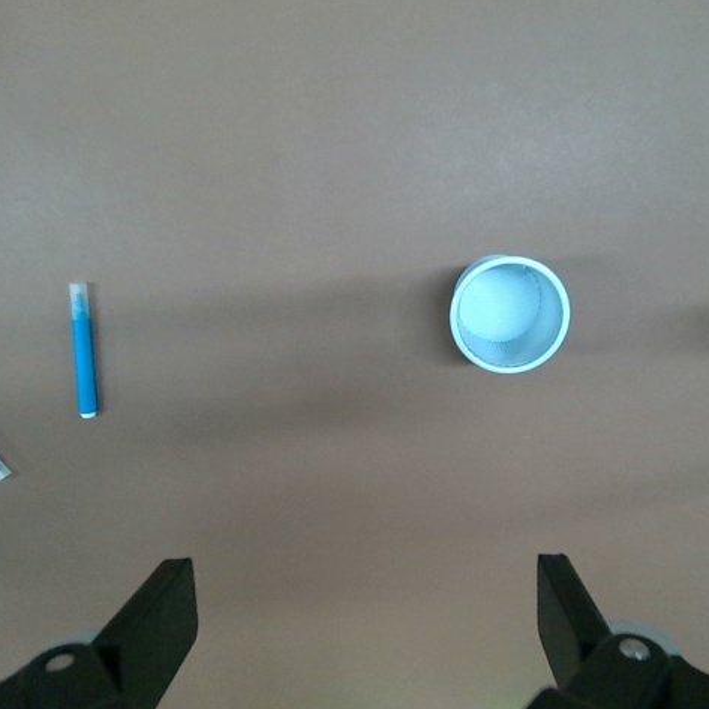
forward fingertip travel left to the light blue plastic cup near (x=508, y=312): 37 centimeters
the light blue plastic cup near (x=508, y=312) side-to-side offset from the fingertips: right: 11 centimeters
